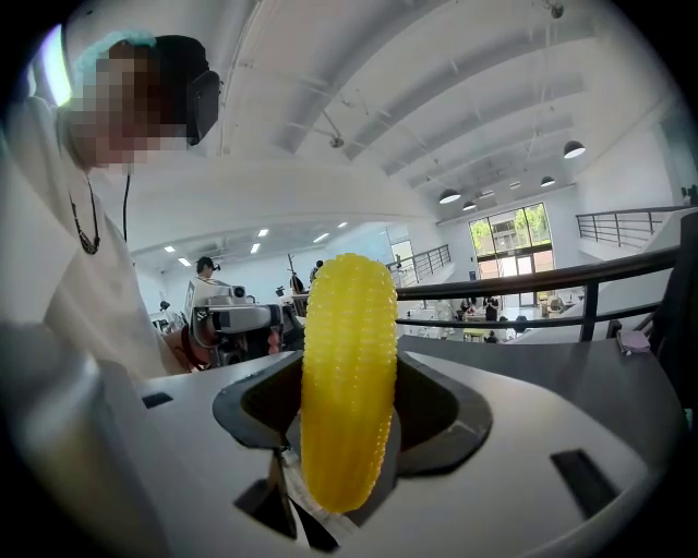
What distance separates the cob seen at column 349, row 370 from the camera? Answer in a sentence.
Along the camera's viewing axis, the cob seen at column 349, row 370 is 2.6 inches out.

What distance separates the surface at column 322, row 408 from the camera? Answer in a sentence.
Along the camera's viewing axis, the surface at column 322, row 408 is 2.6 inches out.

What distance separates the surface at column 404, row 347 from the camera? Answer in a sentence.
Along the camera's viewing axis, the surface at column 404, row 347 is 28.2 inches out.

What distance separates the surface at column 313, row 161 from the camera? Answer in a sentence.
Along the camera's viewing axis, the surface at column 313, row 161 is 88.5 inches out.

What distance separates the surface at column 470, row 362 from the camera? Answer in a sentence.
Along the camera's viewing axis, the surface at column 470, row 362 is 18.7 inches out.

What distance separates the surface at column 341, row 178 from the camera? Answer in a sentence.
Along the camera's viewing axis, the surface at column 341, row 178 is 101.3 inches out.

